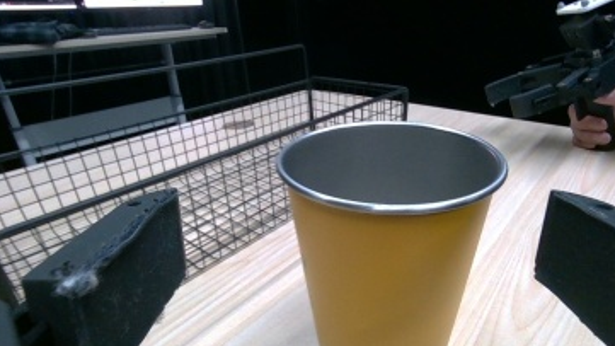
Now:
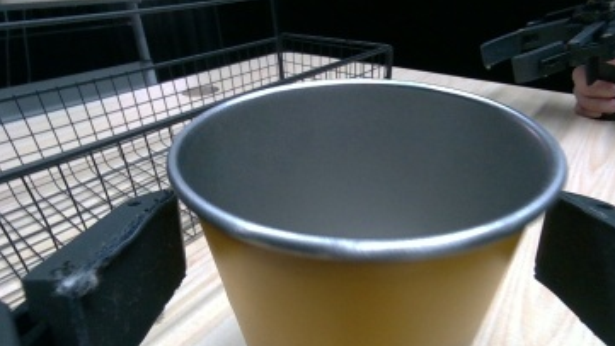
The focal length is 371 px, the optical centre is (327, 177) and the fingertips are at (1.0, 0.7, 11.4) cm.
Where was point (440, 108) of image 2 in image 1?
[439, 141]
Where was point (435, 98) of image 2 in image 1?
[435, 134]
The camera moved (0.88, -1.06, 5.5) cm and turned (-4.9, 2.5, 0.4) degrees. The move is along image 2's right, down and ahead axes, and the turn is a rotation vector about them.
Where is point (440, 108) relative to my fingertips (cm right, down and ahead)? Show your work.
In image 1: (439, 141)
Lens distortion: small
With the camera's turn undone = (439, 141) rotated by (4.9, -2.5, -0.4) degrees = (422, 109)
Parallax in x = 422 - 440 = -18 px
Pixels from centre = 422 - 327 = 95 px
Depth = (focal length × move right - pixels from centre × move ahead) / parallax = (371 × 0.88 - 95 × 5.5) / (-18) = (326.48 - 522.5) / (-18) = -196.02 / (-18) = 10.9 cm
Right of the camera = (x - centre x) × depth / focal length = (440 - 327) × 10.9 / 371 = 3.3 cm
Down from the camera = (y - centre y) × depth / focal length = (108 - 177) × 10.9 / 371 = -2.0 cm
From the fingertips = (right, down, depth) - fingertips = (3.3, -2.0, 10.9) - (1.0, 0.7, 11.4) = (2.3, -2.7, -0.5) cm
Between the fingers? no
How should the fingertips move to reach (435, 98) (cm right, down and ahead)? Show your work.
In image 1: (435, 134)
Lens distortion: small
With the camera's turn undone = (435, 134) rotated by (4.9, -2.5, -0.4) degrees = (419, 101)
Parallax in x = 419 - 435 = -16 px
Pixels from centre = 419 - 327 = 92 px
Depth = (focal length × move right - pixels from centre × move ahead) / parallax = (371 × 0.88 - 92 × 5.5) / (-16) = (326.48 - 506) / (-16) = -179.52 / (-16) = 11.2 cm
Right of the camera = (x - centre x) × depth / focal length = (435 - 327) × 11.2 / 371 = 3.3 cm
Down from the camera = (y - centre y) × depth / focal length = (98 - 177) × 11.2 / 371 = -2.4 cm
From the fingertips = (right, down, depth) - fingertips = (3.3, -2.4, 11.2) - (1.0, 0.7, 11.4) = (2.3, -3.1, -0.2) cm
Between the fingers? no
